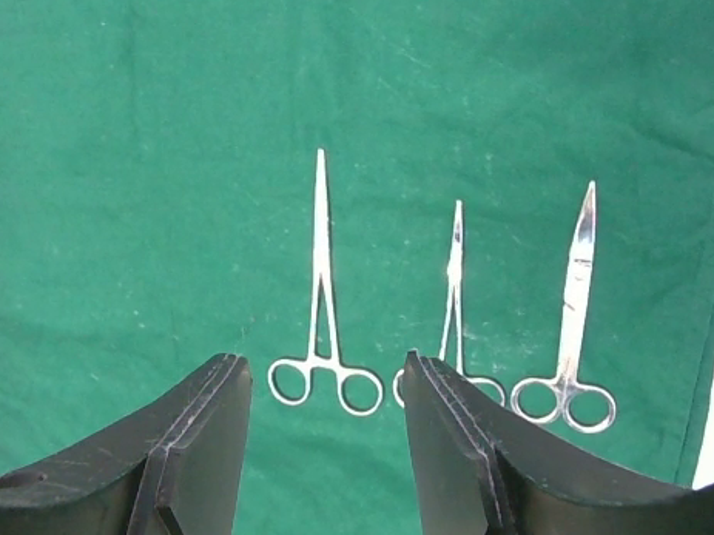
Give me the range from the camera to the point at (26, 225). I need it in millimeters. 395 millimeters
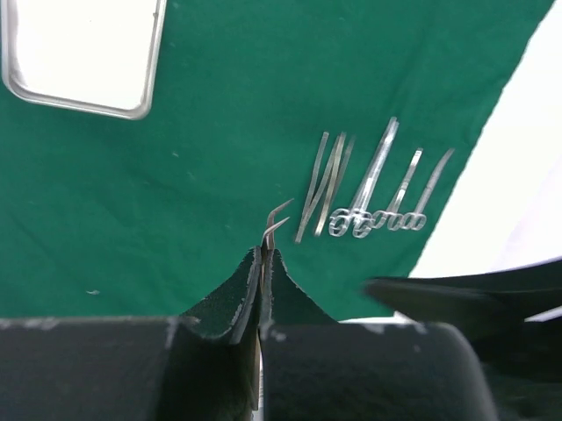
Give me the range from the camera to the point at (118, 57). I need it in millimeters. 259 millimeters
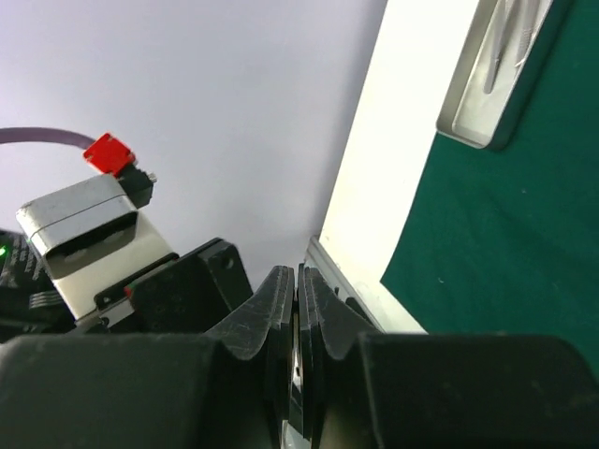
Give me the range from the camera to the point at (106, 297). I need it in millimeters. 185 millimeters
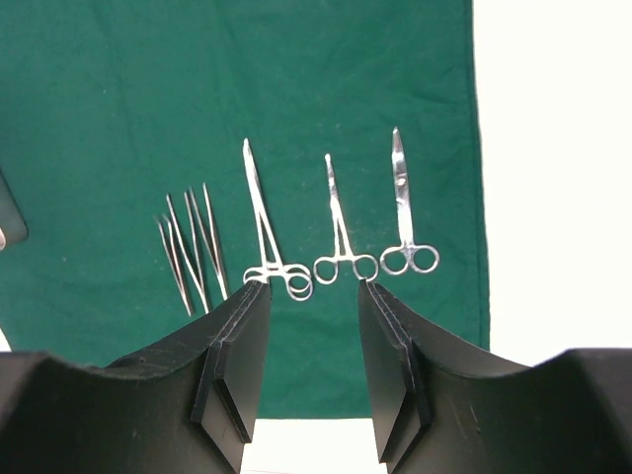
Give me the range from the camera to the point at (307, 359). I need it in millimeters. 427 millimeters
